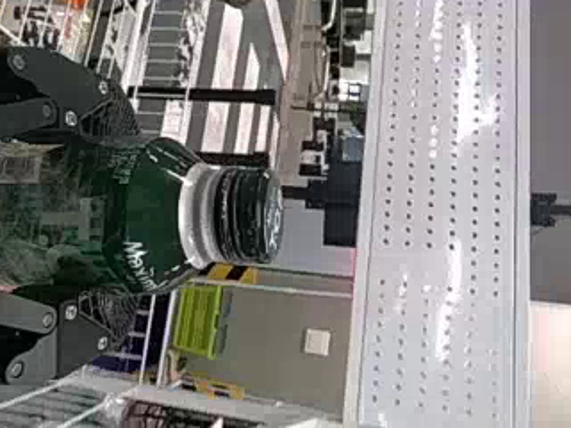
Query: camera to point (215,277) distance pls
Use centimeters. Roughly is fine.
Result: 212
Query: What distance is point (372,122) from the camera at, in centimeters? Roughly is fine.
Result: 49
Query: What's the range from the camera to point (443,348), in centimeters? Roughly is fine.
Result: 43
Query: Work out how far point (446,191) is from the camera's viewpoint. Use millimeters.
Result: 461
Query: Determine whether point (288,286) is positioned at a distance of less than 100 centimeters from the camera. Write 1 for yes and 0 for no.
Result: 0
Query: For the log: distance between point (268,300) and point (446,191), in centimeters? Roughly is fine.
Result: 172
